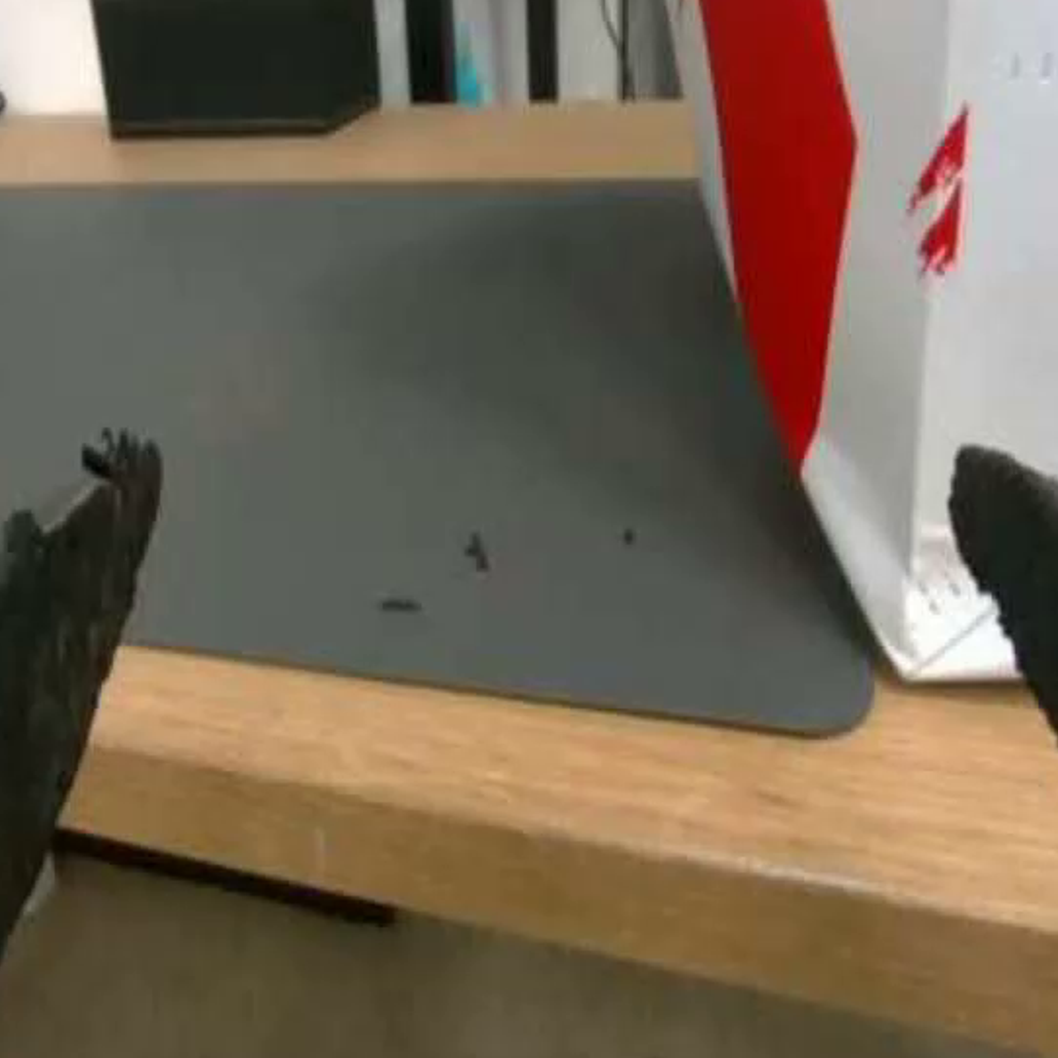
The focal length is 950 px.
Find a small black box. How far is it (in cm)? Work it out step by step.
Position in the image: (264, 47)
Edge pixels: (100, 63), (376, 41)
Size in pixels = sqrt((376 - 100)**2 + (63 - 41)**2) = 277 px
Real size ~ 23.0 cm
Depth = focal length * real size / size in pixels = 950 * 23.0 / 277 = 78.9 cm
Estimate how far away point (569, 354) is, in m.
0.389
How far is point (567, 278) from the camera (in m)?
0.456
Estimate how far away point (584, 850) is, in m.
0.210
